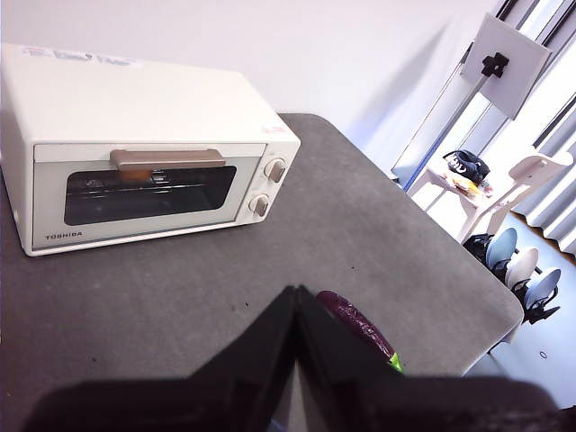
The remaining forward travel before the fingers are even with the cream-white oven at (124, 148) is 353 millimeters.
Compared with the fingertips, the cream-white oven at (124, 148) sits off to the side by 192 millimeters left.
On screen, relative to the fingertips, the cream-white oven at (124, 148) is higher.
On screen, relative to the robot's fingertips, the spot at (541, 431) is lower.
